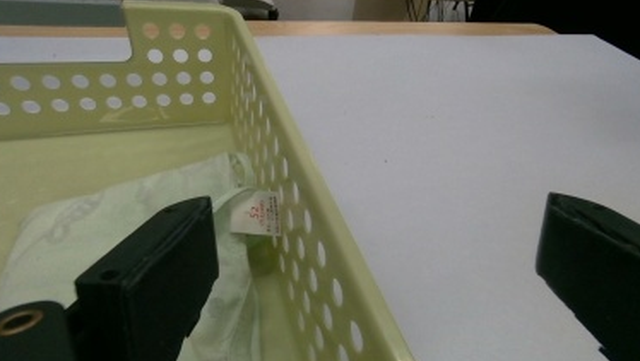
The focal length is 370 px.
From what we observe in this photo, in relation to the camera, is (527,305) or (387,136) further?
(387,136)

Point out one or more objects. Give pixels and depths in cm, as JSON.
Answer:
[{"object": "basket wall", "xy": [305, 216], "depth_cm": 13.9}, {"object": "small label", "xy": [264, 216], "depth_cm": 17.6}, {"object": "cloth", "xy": [103, 216], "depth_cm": 17.9}]

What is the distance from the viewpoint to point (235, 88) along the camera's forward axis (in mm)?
246

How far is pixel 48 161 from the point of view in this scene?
9.22 inches

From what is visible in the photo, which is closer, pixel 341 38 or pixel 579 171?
pixel 579 171

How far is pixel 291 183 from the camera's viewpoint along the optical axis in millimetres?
152

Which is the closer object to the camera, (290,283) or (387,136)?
(290,283)

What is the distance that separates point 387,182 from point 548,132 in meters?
0.19

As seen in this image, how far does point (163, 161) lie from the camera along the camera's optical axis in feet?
0.81

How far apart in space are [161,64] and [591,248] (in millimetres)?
251

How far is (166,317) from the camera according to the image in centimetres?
7.0

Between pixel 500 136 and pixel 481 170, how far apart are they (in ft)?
0.20

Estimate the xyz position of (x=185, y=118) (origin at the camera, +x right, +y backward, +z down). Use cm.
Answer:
(-9.7, -27.4, -4.4)

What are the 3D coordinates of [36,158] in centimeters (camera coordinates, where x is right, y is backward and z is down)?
(-17.3, -23.5, -1.3)

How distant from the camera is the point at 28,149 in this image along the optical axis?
0.24 m

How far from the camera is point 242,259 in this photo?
0.17 metres

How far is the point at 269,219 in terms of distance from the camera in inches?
6.88

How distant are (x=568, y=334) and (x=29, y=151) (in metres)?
0.33
